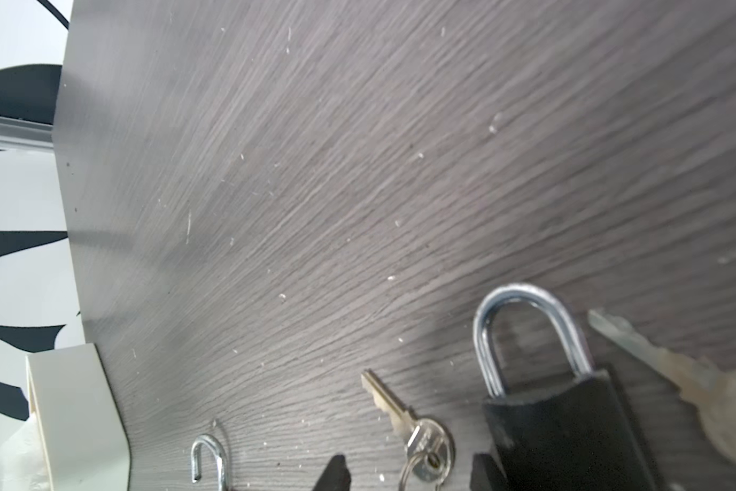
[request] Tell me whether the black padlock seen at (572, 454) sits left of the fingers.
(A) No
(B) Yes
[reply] A
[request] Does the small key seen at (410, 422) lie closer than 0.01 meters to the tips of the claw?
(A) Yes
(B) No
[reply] B
